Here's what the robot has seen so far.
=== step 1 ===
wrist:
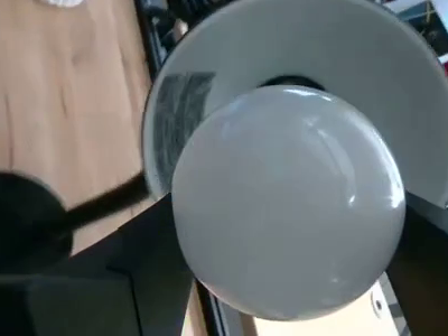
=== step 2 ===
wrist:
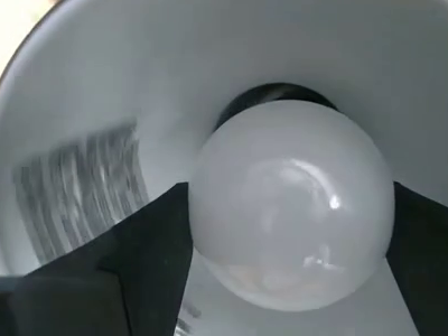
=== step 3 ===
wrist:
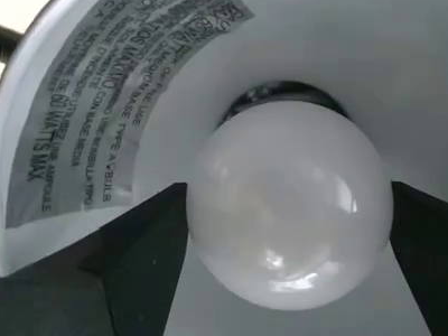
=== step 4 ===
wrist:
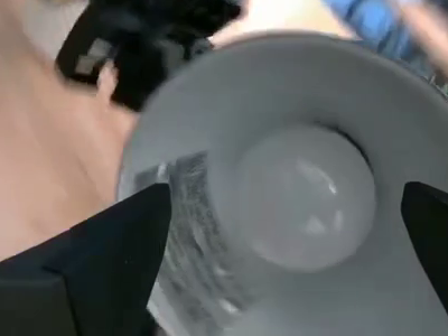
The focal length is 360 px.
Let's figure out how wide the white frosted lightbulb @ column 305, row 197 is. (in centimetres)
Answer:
6.8 cm
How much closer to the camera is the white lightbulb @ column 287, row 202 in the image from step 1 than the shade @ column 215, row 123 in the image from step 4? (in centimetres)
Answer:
8.5 cm
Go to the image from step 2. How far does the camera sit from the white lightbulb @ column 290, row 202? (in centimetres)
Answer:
8.3 cm
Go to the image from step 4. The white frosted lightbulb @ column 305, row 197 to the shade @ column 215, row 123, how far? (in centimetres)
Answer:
5.8 cm
